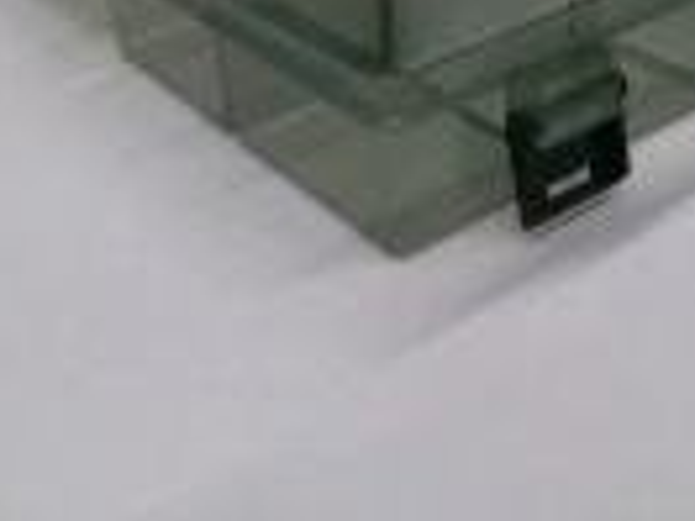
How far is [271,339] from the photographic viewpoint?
0.21m

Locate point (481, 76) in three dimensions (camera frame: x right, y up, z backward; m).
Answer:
(0.025, 0.034, -0.212)

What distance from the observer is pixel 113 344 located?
0.22 m

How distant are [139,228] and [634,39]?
11.1 centimetres

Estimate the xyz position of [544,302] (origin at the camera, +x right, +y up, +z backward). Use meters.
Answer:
(0.037, -0.008, -0.217)

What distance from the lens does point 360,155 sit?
0.23 m

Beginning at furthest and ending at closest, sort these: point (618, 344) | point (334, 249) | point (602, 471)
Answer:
point (334, 249)
point (618, 344)
point (602, 471)

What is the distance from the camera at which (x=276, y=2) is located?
25.3 cm

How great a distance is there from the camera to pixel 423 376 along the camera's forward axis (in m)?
0.20

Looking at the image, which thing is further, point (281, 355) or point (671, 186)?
point (671, 186)

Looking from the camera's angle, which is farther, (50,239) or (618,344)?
(50,239)

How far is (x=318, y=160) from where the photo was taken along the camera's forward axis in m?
0.24

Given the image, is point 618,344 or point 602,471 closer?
point 602,471

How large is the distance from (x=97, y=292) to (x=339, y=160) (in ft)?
0.18

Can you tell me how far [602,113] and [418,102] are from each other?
0.04 meters

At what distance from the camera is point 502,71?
214mm

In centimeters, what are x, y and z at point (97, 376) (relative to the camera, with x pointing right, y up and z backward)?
(-4.6, -2.1, -20.9)

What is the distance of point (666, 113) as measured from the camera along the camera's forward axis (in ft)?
0.85

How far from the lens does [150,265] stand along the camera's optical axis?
0.23 metres

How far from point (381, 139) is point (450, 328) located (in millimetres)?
37

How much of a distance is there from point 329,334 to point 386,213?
28 millimetres

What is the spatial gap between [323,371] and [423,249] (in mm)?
39

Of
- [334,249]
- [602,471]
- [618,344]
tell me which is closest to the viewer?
[602,471]
